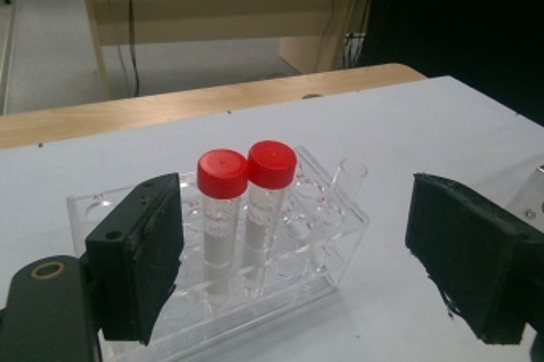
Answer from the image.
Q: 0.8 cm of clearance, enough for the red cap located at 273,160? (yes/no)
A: no
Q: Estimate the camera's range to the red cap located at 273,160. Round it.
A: about 14 cm
